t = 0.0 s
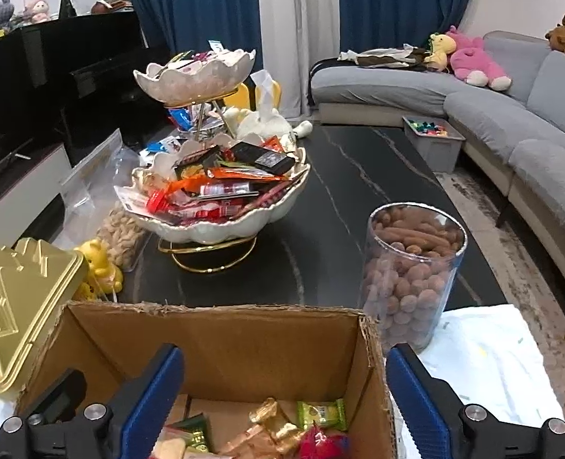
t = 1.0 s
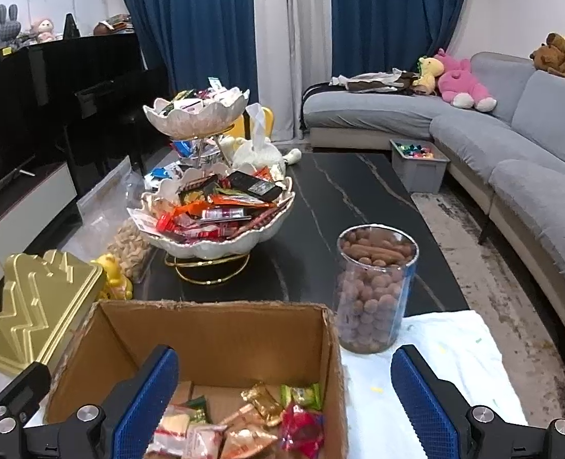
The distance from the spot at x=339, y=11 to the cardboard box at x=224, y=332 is 2.6 m.
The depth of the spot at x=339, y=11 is 2.0 m.
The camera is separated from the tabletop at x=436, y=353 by 0.4 m.
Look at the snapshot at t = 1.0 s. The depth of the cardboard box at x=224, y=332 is 0.3 m.
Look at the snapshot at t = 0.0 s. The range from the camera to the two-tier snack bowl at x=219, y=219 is 0.4 m.
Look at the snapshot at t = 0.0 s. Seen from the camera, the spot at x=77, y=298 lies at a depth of 0.3 m.
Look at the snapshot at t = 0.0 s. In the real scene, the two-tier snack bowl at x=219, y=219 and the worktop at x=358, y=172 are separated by 0.4 m, point to point.
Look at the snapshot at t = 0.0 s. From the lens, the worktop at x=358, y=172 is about 0.7 m away.
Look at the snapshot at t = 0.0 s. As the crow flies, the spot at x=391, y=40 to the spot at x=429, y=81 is 0.8 m.
